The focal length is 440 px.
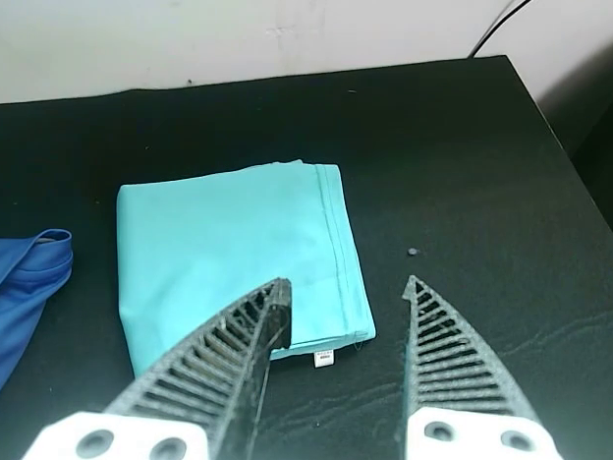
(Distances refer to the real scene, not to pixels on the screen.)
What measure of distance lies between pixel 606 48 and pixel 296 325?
1.727 feet

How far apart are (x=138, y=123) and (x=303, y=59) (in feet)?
0.542

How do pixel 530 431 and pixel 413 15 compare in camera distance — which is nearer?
pixel 530 431

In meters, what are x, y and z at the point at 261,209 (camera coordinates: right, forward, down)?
(-0.035, 0.350, -0.016)

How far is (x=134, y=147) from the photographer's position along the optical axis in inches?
15.07

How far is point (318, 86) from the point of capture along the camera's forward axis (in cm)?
43.9

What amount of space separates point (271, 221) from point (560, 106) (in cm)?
50.2

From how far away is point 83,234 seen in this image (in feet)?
1.129

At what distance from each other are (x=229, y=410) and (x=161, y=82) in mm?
382

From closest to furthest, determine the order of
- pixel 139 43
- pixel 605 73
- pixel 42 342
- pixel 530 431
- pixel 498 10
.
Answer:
1. pixel 530 431
2. pixel 42 342
3. pixel 139 43
4. pixel 498 10
5. pixel 605 73

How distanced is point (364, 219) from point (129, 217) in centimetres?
18.8

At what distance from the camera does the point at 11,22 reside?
32.0cm

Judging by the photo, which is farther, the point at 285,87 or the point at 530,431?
the point at 285,87

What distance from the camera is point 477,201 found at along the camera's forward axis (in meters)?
0.405

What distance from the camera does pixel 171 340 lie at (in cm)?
29.4

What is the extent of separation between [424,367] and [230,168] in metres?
0.316

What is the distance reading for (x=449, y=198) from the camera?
1.323 feet

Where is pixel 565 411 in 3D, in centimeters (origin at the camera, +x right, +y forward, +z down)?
(19.2, 33.5, 13.4)

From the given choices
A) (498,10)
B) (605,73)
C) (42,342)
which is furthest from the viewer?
(605,73)

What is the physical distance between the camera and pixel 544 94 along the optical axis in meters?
0.591

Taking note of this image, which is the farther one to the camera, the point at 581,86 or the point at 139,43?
the point at 581,86

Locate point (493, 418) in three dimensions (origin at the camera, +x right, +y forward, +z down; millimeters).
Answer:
(33, 80, 33)

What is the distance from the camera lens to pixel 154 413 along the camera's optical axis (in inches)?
3.30
